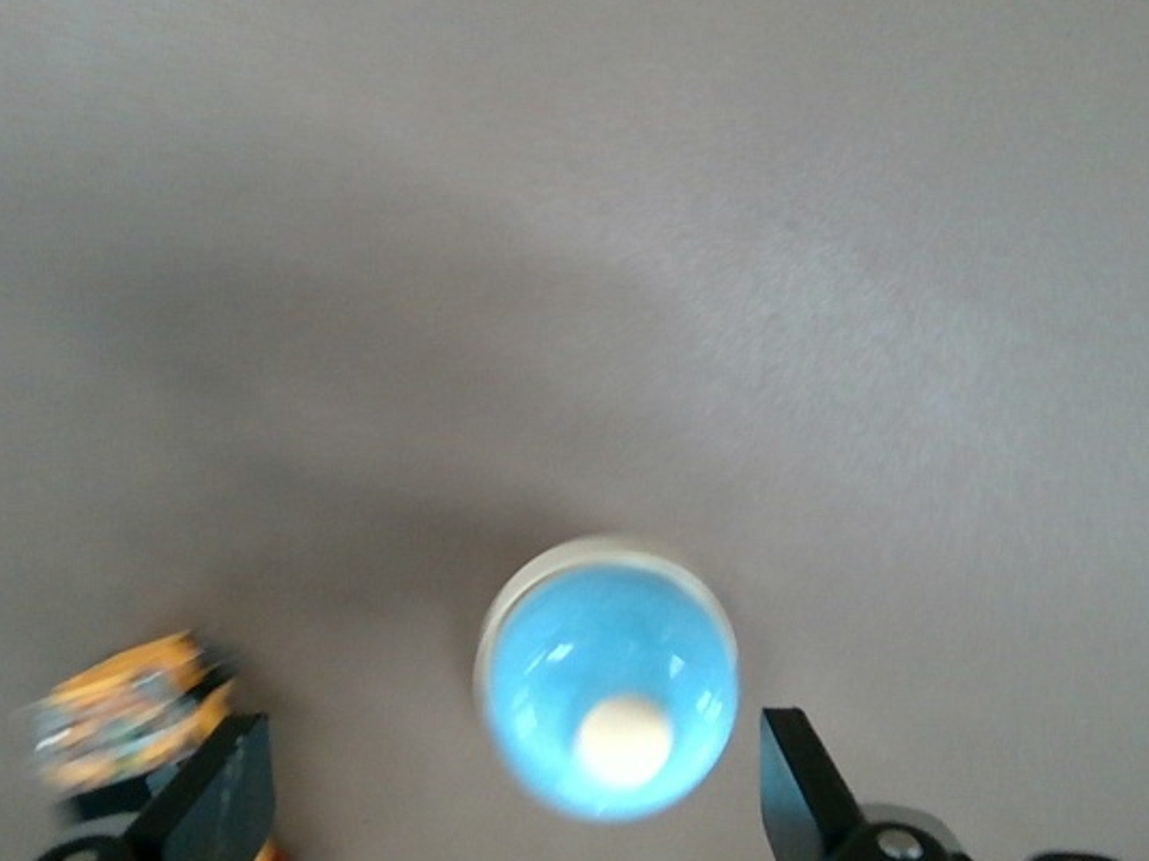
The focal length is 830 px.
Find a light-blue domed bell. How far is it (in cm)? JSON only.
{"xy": [604, 670], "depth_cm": 17.9}
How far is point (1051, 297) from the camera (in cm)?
20.2
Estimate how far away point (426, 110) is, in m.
0.194
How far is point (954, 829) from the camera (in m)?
0.224
